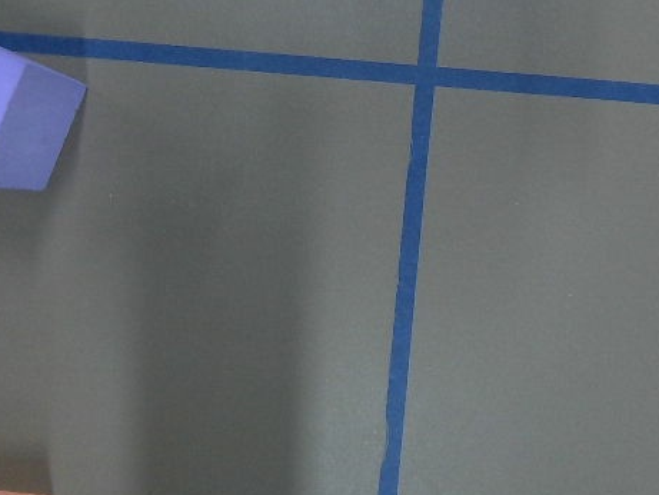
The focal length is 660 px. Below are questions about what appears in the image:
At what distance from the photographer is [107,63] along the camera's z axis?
13.88 inches

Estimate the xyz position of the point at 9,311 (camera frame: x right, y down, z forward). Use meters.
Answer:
(-0.170, 0.034, 0.365)

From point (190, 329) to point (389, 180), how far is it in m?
0.132

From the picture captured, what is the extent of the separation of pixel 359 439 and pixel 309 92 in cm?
18.6

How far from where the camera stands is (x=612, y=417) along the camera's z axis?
34.3 cm

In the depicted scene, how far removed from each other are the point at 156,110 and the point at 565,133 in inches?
8.47

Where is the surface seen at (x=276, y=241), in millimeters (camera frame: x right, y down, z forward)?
(-28, -3, 351)

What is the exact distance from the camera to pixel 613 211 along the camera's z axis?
13.23 inches

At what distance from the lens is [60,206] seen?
0.359m

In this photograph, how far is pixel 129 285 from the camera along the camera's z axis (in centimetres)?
35.9

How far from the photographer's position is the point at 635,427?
342mm

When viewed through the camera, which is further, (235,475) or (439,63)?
(235,475)

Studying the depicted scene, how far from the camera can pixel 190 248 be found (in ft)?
1.165

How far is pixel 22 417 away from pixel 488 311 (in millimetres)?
255

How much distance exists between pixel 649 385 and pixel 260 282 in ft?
0.696

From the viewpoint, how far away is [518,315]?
0.343m

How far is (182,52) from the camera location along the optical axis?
349 millimetres

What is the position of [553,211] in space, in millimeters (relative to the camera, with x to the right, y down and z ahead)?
(118, -19, 339)

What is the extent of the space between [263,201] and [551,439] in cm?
19.8
